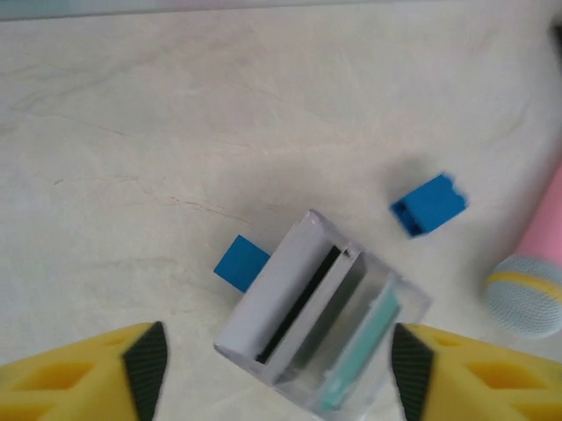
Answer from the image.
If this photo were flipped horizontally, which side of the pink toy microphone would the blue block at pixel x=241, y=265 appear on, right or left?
Right
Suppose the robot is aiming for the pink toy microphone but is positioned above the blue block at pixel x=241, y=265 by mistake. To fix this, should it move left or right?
Right
